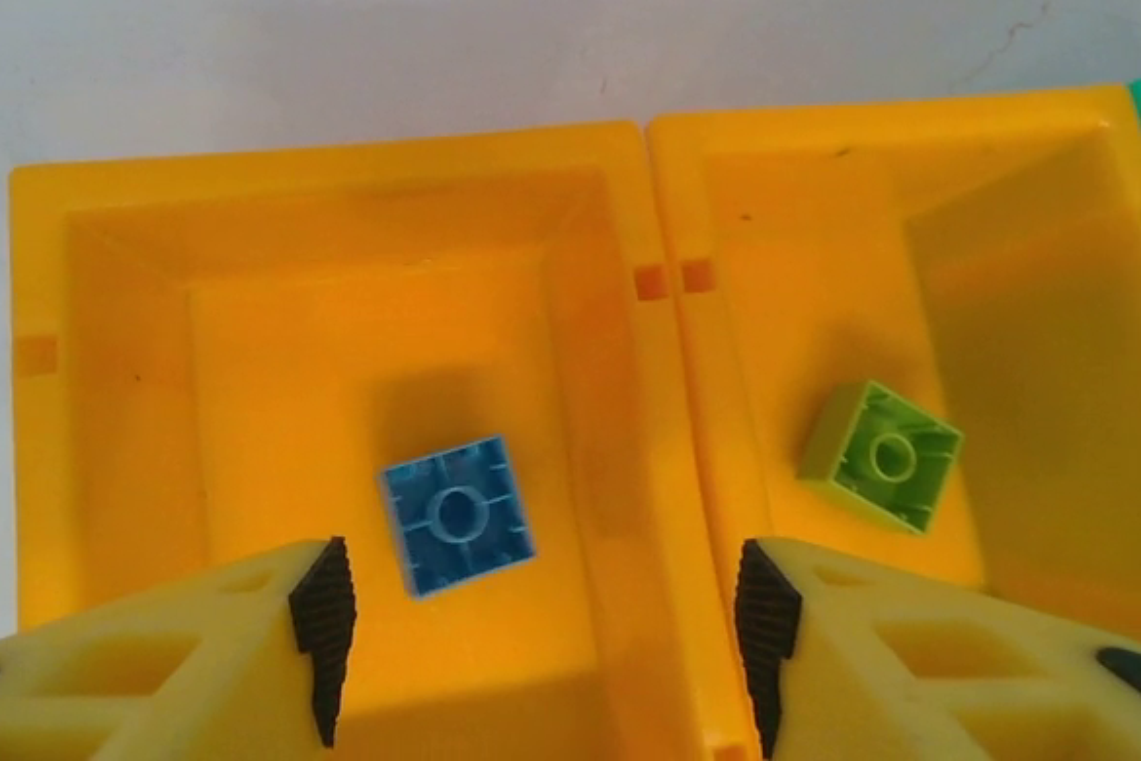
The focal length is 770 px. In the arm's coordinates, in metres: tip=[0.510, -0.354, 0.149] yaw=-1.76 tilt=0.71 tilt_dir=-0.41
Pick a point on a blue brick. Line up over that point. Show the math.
Blue brick: pixel (461, 516)
Where the gripper would land: (468, 530)
Gap right in the picture ≈ -0.002 m
Gap up in the picture ≈ 0.003 m
Picture right, in the arm's axes = (cos(yaw), sin(yaw)) = (cos(-1.76), sin(-1.76)) = (-0.188, -0.982)
Picture up, in the arm's axes = (-sin(yaw), cos(yaw)) = (0.982, -0.188)
Move = gap right × picture right + gap up × picture up = -0.002 × (-0.188, -0.982) + 0.003 × (0.982, -0.188) = (0.003, 0.001) m
Goal = tip + move = (0.510, -0.354) + (0.003, 0.001) = (0.513, -0.353) m
Length of the move = √(0.003² + 0.001²) = 0.003 m
Lined up before the move (within 0.02 m)? 0.003 < 0.02, so yes
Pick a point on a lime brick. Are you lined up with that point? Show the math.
Lime brick: pixel (880, 453)
Where the gripper would land: (468, 530)
Gap right in the picture ≈ 0.115 m
Gap up in the picture ≈ 0.018 m
Picture right, in the arm's axes = (cos(yaw), sin(yaw)) = (cos(-1.76), sin(-1.76)) = (-0.188, -0.982)
Picture up, in the arm's axes = (-sin(yaw), cos(yaw)) = (0.982, -0.188)
Move = gap right × picture right + gap up × picture up = 0.115 × (-0.188, -0.982) + 0.018 × (0.982, -0.188) = (-0.004, -0.116) m
Goal = tip + move = (0.510, -0.354) + (-0.004, -0.116) = (0.506, -0.470) m
Length of the move = √((-0.004)² + (-0.116)²) = 0.116 m
Lined up (within 0.02 m)? 0.116 ≥ 0.02, so no
